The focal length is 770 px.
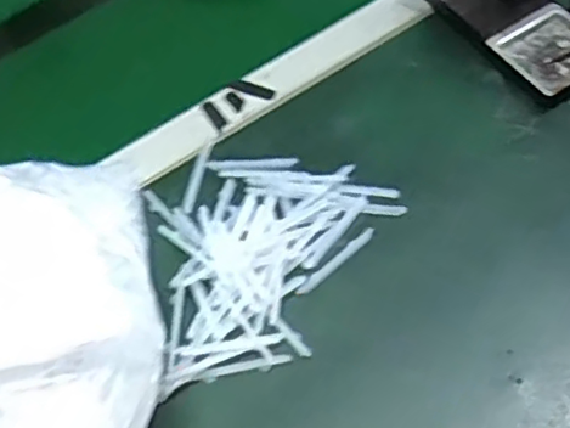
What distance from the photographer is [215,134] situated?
589 millimetres

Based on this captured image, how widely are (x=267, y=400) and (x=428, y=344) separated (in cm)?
10.1

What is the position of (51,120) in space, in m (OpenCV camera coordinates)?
(-0.235, -0.096, 0.825)

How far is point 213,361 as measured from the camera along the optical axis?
0.480m

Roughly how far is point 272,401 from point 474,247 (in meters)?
0.164

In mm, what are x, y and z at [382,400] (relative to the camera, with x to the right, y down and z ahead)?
(57, 109, 452)

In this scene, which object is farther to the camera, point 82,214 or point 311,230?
point 311,230

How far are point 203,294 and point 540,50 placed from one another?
30.9 centimetres

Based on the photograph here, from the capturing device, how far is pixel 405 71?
1.960 feet

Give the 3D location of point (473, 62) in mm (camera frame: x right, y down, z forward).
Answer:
(144, -116, 577)

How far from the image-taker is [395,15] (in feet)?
2.048

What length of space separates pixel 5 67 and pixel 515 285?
543mm

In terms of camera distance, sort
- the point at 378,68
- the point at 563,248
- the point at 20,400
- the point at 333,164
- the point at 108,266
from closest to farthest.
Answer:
the point at 20,400 → the point at 108,266 → the point at 563,248 → the point at 333,164 → the point at 378,68

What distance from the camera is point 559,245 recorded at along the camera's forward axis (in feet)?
1.627

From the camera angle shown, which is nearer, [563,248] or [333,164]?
[563,248]

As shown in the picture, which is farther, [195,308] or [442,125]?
[442,125]

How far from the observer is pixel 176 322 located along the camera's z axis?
1.660ft

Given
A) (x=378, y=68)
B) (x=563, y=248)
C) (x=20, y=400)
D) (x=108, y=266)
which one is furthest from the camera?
(x=378, y=68)

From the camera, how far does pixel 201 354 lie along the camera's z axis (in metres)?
0.483

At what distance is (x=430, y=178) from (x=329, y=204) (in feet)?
0.244

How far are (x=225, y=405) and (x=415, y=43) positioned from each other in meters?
0.315

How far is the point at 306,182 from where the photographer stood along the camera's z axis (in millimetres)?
539

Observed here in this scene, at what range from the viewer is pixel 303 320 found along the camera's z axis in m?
0.490
